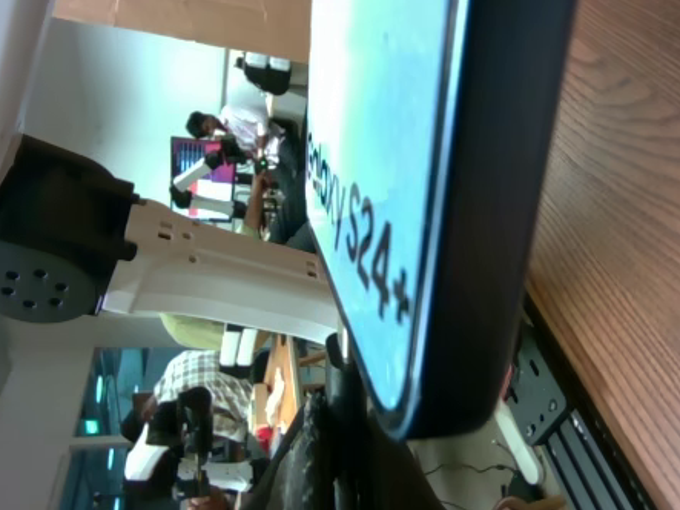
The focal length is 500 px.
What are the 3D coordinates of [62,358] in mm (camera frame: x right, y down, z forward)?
(-2707, 1012, 4949)

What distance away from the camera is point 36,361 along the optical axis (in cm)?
482.8

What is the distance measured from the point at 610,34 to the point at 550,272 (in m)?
0.202

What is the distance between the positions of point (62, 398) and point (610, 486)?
5280mm

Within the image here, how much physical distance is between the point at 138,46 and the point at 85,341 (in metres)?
2.959

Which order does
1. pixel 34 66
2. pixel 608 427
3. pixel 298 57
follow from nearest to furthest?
pixel 34 66
pixel 608 427
pixel 298 57

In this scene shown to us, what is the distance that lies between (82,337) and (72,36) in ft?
9.408

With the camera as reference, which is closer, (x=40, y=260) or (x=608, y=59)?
(x=40, y=260)

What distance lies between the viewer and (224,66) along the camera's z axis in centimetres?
405.7

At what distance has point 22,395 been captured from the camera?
456.6 centimetres

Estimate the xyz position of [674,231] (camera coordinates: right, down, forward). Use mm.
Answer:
(224, -16, 322)

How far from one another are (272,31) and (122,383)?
4.953 meters

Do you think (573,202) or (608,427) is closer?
(608,427)

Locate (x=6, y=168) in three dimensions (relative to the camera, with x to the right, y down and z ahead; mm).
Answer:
(-185, -48, 282)

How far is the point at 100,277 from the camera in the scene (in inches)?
11.67

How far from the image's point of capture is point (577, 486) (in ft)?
1.213

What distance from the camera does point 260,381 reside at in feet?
7.277

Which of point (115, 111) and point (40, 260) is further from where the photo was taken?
point (115, 111)

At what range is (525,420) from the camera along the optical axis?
418mm

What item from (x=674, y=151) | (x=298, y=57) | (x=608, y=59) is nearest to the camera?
(x=674, y=151)

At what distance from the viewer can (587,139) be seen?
0.407 m

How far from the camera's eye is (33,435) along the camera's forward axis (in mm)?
4374

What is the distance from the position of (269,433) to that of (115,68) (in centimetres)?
335.8
